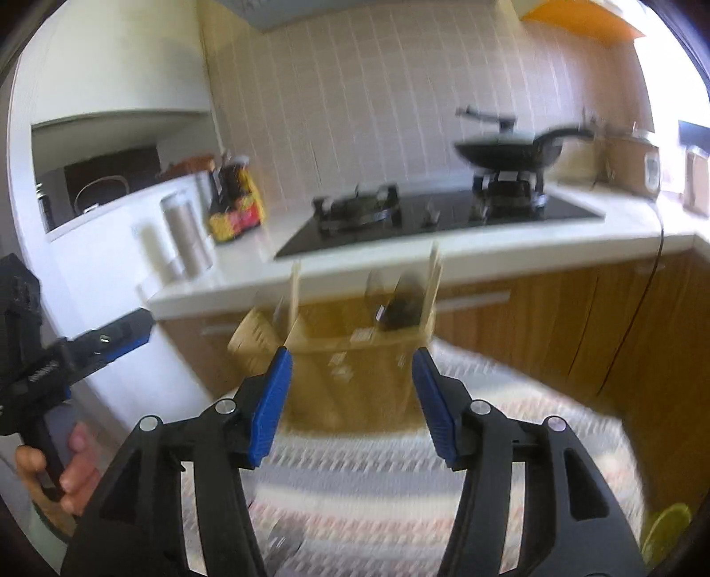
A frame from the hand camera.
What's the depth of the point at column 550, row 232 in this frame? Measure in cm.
38.1
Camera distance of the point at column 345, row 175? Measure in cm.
90.0
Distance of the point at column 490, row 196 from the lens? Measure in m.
0.597
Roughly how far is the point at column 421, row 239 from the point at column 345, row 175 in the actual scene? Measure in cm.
56.4
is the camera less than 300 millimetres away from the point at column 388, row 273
No.
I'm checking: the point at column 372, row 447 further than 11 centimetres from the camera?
Yes.
